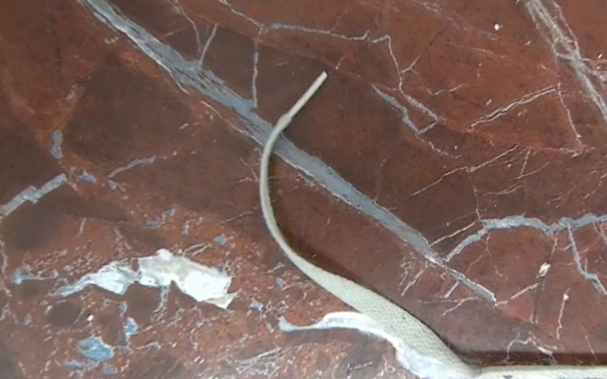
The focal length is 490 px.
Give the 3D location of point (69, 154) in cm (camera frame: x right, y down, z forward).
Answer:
(-7.4, -1.1, 18.2)

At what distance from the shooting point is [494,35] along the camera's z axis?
16.5cm

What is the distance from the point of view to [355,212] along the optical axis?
17.3 centimetres

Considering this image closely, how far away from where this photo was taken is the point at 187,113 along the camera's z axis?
0.177 m

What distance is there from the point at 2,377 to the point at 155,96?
0.101 meters

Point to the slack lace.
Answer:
[377, 308]

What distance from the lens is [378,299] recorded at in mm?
171

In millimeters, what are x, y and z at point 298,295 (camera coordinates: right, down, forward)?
(0, 35, 176)

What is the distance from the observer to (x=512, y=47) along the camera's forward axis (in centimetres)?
16.5

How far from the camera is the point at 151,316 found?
0.595ft

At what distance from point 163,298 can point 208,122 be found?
58mm

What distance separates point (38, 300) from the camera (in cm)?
18.5

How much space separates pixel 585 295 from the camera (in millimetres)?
165

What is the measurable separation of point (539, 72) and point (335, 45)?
0.242ft

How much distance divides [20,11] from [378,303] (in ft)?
0.483

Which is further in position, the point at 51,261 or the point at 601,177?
the point at 51,261
